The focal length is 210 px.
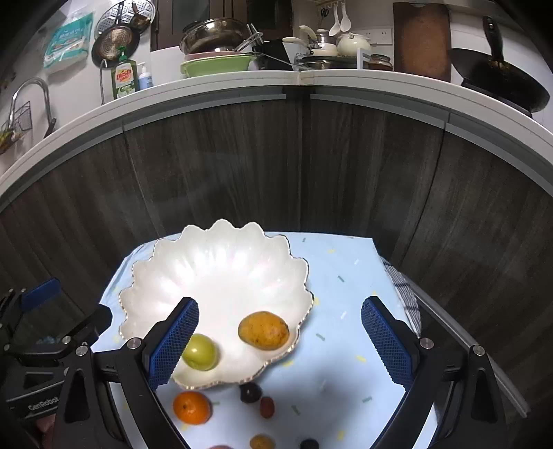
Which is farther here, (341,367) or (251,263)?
(251,263)

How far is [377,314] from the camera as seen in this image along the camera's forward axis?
0.09 meters

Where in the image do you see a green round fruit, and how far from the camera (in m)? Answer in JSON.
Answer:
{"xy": [202, 353], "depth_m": 0.209}

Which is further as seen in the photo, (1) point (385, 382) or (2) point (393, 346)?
(1) point (385, 382)

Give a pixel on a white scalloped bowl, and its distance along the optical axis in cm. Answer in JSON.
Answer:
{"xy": [214, 269], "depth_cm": 35.9}

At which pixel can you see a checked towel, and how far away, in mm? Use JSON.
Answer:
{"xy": [404, 294], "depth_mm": 310}

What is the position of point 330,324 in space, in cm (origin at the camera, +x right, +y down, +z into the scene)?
(7.3, 12.5, 28.4)

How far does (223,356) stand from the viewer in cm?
24.3

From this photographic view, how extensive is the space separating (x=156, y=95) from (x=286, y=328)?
460 millimetres

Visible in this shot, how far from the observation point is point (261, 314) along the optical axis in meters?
0.25

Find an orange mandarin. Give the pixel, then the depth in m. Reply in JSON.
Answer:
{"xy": [192, 408], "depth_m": 0.166}

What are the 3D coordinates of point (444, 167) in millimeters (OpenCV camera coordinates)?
(256, -109, 245)

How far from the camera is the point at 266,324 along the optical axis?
0.766 feet

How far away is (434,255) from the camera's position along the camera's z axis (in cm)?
31.5

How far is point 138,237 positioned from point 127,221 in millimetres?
54

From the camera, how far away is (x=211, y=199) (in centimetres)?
51.5

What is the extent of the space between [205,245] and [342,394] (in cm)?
32.1

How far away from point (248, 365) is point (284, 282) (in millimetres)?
135

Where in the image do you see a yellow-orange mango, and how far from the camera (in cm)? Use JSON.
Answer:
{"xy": [264, 330], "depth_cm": 22.9}

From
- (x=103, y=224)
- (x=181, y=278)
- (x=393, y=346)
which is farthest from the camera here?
(x=103, y=224)

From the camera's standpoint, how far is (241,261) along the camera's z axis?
1.189ft

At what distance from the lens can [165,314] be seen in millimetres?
286
